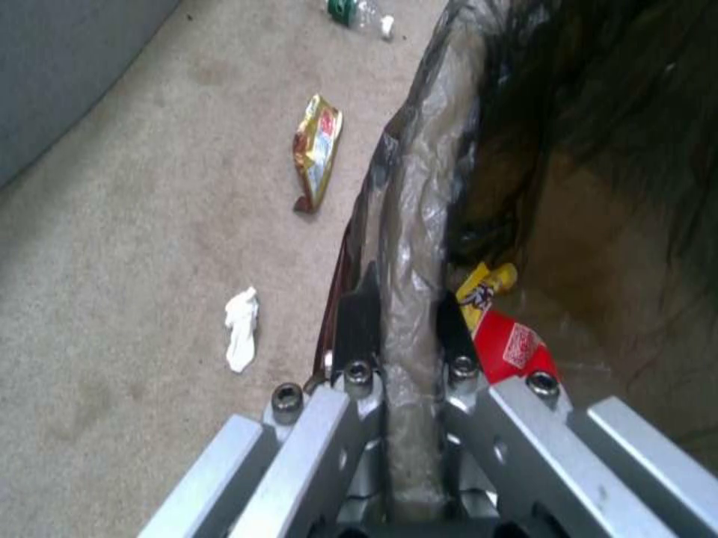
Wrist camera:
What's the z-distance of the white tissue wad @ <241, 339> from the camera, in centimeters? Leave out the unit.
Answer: 46
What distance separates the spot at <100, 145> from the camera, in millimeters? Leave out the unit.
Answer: 587
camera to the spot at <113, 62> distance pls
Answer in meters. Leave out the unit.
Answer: 0.63
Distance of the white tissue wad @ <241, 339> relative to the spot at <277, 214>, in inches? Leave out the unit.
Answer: 7
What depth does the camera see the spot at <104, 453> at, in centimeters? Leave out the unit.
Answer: 39
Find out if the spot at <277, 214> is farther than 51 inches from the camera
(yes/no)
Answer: no
